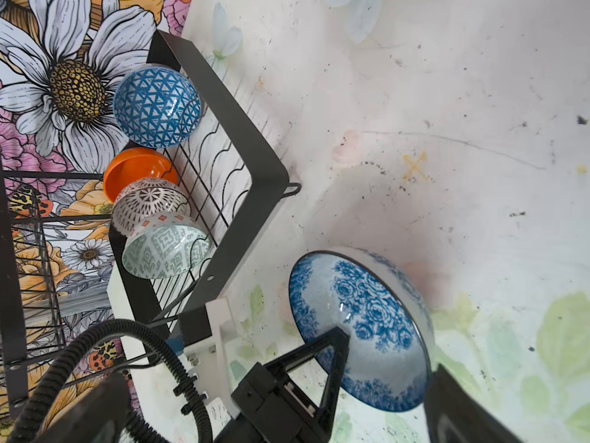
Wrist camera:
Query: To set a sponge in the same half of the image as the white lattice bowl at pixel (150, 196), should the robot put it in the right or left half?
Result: Left
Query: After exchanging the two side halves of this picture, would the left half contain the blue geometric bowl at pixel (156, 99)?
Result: No
